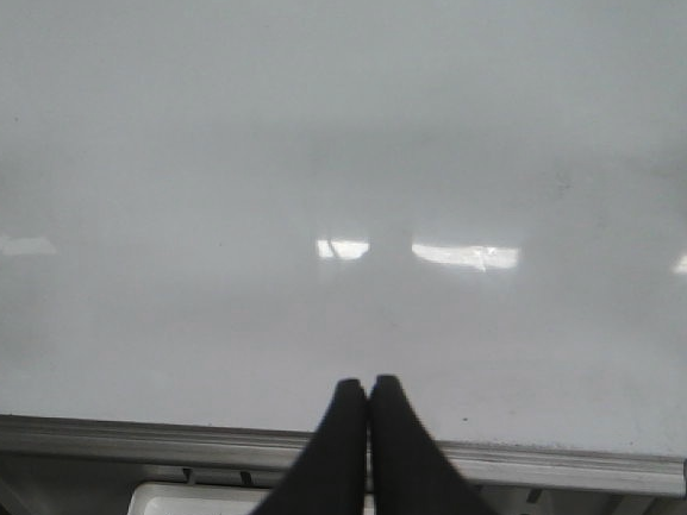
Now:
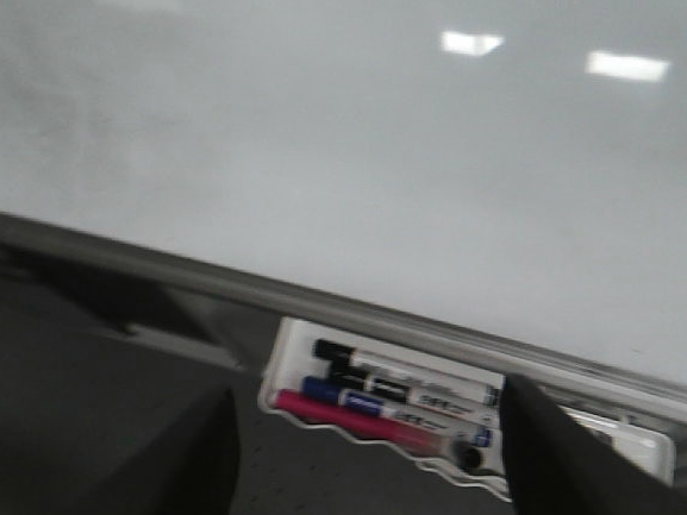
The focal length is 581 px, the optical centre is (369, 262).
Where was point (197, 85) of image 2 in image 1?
[16, 231]
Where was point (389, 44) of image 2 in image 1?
[197, 174]
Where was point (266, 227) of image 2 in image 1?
[92, 364]
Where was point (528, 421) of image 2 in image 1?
on the gripper
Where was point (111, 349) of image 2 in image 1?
out of view
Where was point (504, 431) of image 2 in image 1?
on the gripper
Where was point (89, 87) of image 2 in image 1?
out of view
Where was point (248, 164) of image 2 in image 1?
[70, 301]
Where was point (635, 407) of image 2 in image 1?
[480, 479]
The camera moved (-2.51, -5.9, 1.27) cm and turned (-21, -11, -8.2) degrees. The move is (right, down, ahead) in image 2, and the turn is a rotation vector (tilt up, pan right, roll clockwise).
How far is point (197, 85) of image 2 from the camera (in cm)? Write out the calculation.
In image 1: (16, 231)
Lens distortion: small
With the camera's turn undone = (16, 231) rotated by (21, 11, 8.2) degrees = (151, -28)
Parallax in y = -28 − 85 = -113 px
Pixels from centre = -28 − 262 = -290 px
Depth = (focal length × move down − pixels from centre × move ahead) ÷ parallax = (581 × (-5.9) − (-290) × 1.27) ÷ (-113) = (-3427.9 − (-368.3)) ÷ (-113) = -3059.6 ÷ (-113) = 27.1 cm
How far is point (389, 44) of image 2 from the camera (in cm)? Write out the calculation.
In image 1: (197, 174)
Lens distortion: small
With the camera's turn undone = (197, 174) rotated by (21, 11, 8.2) degrees = (330, -79)
Parallax in y = -79 − 44 = -123 px
Pixels from centre = -79 − 262 = -341 px
Depth = (focal length × move down − pixels from centre × move ahead) ÷ parallax = (581 × (-5.9) − (-341) × 1.27) ÷ (-123) = (-3427.9 − (-433.07)) ÷ (-123) = -2994.83 ÷ (-123) = 24.3 cm
